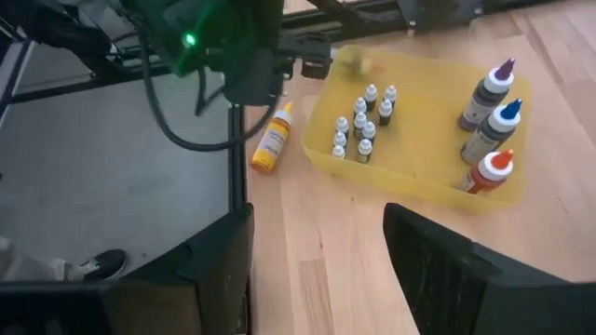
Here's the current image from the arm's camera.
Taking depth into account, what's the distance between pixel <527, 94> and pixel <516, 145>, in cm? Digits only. 7.4
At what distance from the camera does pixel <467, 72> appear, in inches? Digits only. 15.9
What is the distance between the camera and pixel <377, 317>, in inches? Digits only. 13.5
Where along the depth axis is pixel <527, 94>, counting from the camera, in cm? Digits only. 39.3
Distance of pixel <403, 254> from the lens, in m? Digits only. 0.091
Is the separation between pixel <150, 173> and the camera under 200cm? Yep.
